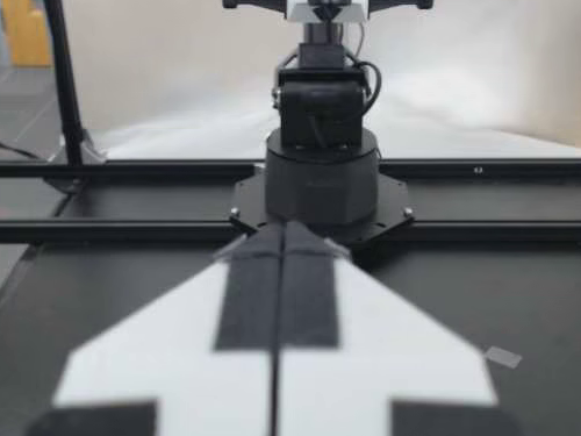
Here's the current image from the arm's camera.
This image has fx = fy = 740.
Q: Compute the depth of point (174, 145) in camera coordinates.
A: Approximately 41.3 in.
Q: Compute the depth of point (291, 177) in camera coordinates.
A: Approximately 29.5 in.
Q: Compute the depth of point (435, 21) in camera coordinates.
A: Approximately 39.6 in.
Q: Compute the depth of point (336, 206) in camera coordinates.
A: Approximately 29.9 in.
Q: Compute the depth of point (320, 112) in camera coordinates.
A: Approximately 27.9 in.
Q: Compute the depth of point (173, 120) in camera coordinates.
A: Approximately 41.4 in.
